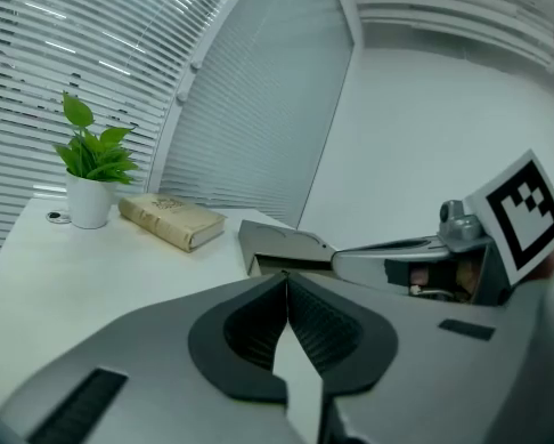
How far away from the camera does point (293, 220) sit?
131.4 centimetres

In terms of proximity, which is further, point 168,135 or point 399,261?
point 168,135

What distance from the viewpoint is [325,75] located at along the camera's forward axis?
0.877 m

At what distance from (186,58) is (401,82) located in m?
1.676

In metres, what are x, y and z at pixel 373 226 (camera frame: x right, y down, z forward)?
(0.739, 0.051, 1.219)

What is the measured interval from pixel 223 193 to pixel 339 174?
955 millimetres

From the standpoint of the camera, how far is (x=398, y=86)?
992 millimetres

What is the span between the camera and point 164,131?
383mm

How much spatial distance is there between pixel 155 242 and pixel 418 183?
153.8 cm

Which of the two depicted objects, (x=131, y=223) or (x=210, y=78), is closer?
(x=131, y=223)

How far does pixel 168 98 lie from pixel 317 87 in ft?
2.999

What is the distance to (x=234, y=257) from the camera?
0.367m

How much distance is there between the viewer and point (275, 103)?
672mm

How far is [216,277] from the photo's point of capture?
28.2 centimetres

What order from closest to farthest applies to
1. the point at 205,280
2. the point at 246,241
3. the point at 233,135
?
the point at 205,280 < the point at 246,241 < the point at 233,135

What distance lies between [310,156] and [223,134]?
0.747m

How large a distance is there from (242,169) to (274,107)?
32.6 centimetres

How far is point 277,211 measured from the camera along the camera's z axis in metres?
1.068

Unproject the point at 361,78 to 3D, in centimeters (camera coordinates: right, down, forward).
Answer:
(75.5, -126.4, 110.0)

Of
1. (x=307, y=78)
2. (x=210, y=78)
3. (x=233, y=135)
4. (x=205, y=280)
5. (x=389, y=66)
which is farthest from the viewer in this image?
(x=389, y=66)

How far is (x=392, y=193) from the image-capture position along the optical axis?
3.719 feet

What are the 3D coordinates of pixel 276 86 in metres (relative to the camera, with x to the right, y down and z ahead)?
(-0.010, -0.605, 0.627)
